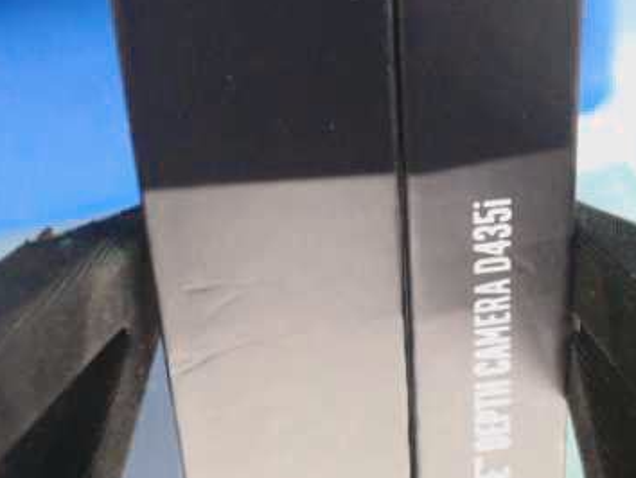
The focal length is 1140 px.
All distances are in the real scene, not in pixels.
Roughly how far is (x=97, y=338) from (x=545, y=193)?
55 millimetres

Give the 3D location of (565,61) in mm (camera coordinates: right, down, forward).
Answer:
(27, -19, 125)

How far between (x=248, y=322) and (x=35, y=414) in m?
0.028

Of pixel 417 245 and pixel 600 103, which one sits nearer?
pixel 417 245

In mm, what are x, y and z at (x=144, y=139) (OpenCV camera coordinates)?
(-19, -11, 125)

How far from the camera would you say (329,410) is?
0.143 metres

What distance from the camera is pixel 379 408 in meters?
0.143

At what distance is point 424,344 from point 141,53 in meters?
0.049

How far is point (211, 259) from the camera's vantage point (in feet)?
0.433

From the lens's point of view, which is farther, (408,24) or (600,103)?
(600,103)

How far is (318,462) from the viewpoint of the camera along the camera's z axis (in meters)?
0.146

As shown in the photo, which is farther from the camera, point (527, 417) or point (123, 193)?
point (123, 193)

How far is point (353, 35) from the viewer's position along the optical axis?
0.398 feet

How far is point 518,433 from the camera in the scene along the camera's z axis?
147 mm

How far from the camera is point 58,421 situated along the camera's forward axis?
13.8 cm

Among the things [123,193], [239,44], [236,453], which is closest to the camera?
[239,44]

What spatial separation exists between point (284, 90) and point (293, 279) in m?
0.023

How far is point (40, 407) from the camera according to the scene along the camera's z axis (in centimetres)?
12.0

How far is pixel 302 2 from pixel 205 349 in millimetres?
44

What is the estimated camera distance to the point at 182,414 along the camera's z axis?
0.462 feet

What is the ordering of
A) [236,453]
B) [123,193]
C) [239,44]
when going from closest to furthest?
[239,44] < [236,453] < [123,193]

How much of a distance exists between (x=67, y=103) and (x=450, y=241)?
0.182m

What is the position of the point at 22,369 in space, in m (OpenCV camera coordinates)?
(-0.029, 0.013, 0.113)
